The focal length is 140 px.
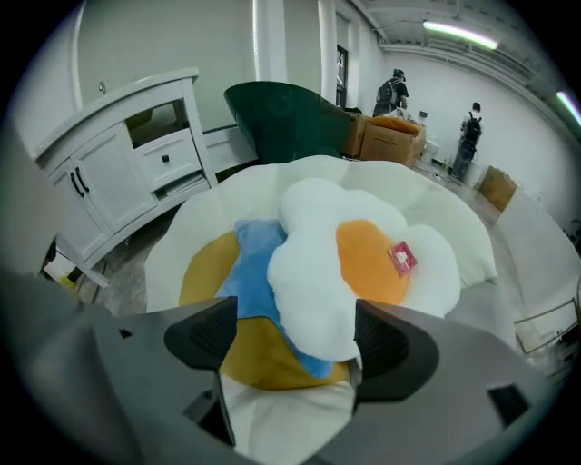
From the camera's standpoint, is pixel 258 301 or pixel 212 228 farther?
pixel 212 228

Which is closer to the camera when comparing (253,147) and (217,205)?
(217,205)

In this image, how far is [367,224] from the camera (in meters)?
0.19

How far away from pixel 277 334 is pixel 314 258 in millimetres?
185

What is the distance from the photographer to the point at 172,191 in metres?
0.56

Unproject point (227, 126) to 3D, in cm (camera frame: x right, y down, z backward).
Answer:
(-61.9, -97.9, -100.5)

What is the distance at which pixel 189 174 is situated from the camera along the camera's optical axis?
61.3cm

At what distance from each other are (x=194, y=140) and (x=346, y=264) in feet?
2.66

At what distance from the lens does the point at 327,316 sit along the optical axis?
0.12 meters

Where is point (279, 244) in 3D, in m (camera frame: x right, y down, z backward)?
(-0.023, 0.019, -0.209)

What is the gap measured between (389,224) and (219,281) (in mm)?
356

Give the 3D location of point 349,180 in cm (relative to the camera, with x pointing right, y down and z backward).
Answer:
(17.3, -16.2, -39.4)

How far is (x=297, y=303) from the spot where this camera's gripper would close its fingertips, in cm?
2.5

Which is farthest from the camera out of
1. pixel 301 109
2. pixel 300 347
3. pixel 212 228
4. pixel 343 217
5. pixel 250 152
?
pixel 250 152

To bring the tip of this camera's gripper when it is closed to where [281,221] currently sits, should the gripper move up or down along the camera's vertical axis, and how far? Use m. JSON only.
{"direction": "up", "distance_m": 0.069}

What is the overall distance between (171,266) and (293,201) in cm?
36.3

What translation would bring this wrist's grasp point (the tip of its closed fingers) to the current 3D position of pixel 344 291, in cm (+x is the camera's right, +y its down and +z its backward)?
(6.0, 0.9, -2.6)

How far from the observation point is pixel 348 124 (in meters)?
1.16

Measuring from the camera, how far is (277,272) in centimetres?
14.0

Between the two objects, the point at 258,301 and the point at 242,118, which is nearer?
the point at 258,301

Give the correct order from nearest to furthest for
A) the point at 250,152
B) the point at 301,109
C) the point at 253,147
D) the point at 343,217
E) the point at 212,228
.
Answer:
the point at 343,217 < the point at 212,228 < the point at 301,109 < the point at 253,147 < the point at 250,152

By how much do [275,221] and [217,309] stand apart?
0.22 m

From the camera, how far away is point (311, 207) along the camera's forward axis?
0.591 ft

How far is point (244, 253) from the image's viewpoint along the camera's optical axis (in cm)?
23.3

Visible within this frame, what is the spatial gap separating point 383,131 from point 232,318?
1.83 meters

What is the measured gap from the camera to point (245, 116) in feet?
2.28

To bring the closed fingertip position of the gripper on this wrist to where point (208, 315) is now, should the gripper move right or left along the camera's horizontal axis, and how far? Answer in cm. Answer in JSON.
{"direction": "left", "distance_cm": 3.4}
